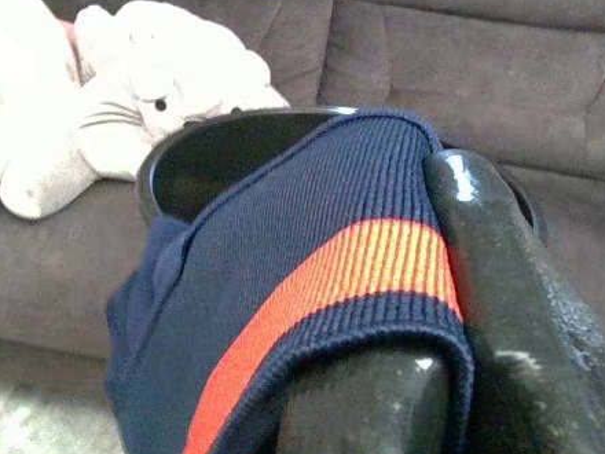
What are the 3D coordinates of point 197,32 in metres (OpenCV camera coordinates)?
(-0.179, -0.333, 0.950)

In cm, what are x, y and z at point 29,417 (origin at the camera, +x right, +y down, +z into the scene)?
(-49.1, 34.2, 104.8)

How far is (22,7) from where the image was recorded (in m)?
0.892

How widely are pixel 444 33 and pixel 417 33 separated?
5.6cm

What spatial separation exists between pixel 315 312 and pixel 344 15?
1172 mm

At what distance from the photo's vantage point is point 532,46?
1102 mm

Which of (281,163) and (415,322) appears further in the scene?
(281,163)

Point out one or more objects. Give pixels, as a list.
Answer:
- blue sweater [288, 285]

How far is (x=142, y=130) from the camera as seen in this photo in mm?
846

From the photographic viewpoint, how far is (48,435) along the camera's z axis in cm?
102.0

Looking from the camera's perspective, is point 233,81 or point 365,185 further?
point 233,81

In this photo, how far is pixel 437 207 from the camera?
74 millimetres

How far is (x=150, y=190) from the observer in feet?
1.266

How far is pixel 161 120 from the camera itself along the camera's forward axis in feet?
2.768

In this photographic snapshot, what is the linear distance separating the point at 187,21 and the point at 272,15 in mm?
232

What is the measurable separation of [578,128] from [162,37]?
0.828 m

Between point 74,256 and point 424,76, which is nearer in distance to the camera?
point 74,256

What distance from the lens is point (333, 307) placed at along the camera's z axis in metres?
0.061
